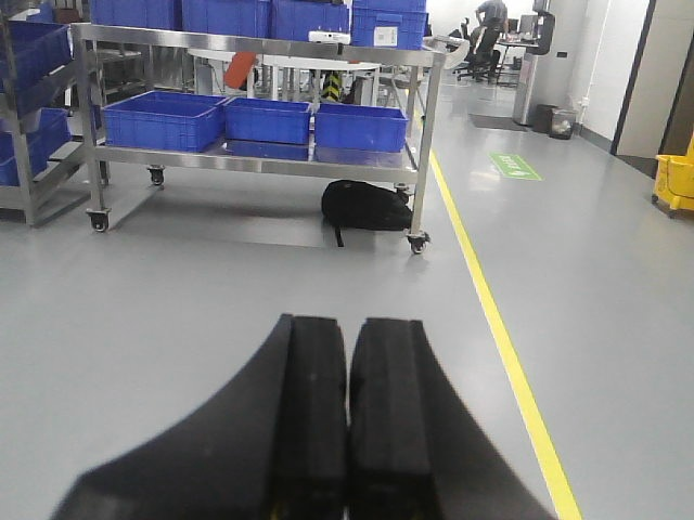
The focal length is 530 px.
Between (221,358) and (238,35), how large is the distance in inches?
47.74

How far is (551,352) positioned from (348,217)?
1132mm

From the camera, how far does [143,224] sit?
244.7cm

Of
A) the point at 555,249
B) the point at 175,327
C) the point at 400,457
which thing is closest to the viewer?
the point at 400,457

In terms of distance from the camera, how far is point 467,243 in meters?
2.573

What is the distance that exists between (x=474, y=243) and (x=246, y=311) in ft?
4.007

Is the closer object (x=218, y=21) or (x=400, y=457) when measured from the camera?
(x=400, y=457)

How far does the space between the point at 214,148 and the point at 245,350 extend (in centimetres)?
99.0

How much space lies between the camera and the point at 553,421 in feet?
4.897

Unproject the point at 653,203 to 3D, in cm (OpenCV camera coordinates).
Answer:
(196.4, -21.4, 340.1)

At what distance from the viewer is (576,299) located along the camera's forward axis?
84.37 inches

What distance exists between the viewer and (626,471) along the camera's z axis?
4.444 feet

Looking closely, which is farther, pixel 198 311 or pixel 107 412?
pixel 198 311

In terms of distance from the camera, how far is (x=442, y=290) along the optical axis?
2.116 meters

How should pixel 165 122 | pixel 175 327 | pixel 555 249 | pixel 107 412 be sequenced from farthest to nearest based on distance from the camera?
pixel 555 249 → pixel 165 122 → pixel 175 327 → pixel 107 412

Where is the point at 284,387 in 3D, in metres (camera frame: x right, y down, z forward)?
(-0.009, 0.025, 0.089)

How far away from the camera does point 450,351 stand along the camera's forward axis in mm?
1745

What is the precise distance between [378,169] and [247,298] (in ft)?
2.446

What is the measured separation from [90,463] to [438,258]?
5.167 feet

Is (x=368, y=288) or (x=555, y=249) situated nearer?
(x=368, y=288)

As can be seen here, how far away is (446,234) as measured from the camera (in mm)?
2649

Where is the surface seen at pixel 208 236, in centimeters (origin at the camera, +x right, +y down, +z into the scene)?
(-56.5, -0.3, 238.6)

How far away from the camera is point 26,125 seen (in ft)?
7.444
